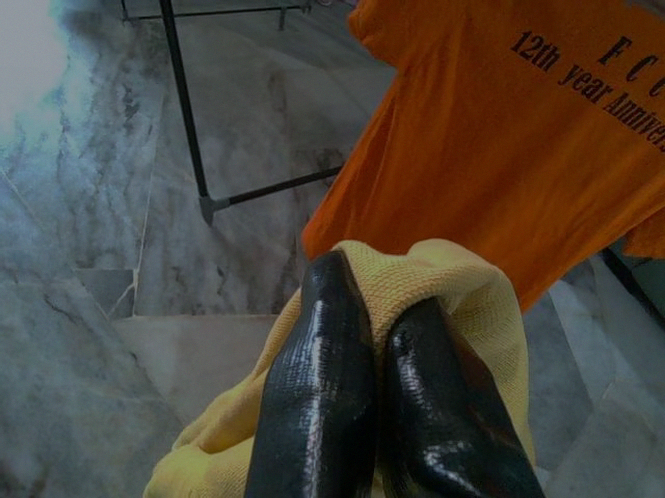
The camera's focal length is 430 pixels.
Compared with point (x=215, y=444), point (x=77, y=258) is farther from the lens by 665 mm.
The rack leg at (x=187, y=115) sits 738 mm from the camera.
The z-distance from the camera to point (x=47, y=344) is 693 mm.
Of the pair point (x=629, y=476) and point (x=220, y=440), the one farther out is point (x=629, y=476).
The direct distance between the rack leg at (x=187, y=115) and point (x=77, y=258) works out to 337 mm.
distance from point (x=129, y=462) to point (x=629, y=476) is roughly 949 mm
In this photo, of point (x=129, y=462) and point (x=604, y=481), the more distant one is point (x=604, y=481).
